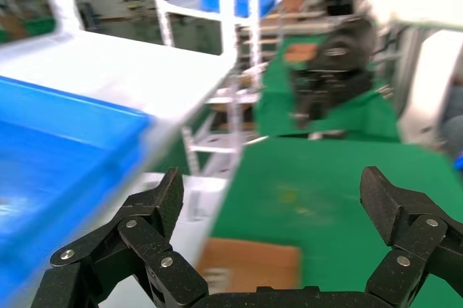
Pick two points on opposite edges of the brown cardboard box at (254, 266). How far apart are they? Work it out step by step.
True span ≈ 19.3 cm
Opposite edges: (198, 266), (299, 266)
Span in pixels = 299 - 198 = 101 px
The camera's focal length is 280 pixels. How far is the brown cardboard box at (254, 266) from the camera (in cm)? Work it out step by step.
Distance from the camera = focal length × true span / span in pixels = 280 × 19.3 / 101 = 53.5 cm
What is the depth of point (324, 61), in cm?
35.5
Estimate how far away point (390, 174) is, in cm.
74.2
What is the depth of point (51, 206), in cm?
23.2
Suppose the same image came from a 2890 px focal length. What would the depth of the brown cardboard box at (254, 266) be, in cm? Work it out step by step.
Distance from the camera = focal length × true span / span in pixels = 2890 × 19.3 / 101 = 552.2 cm
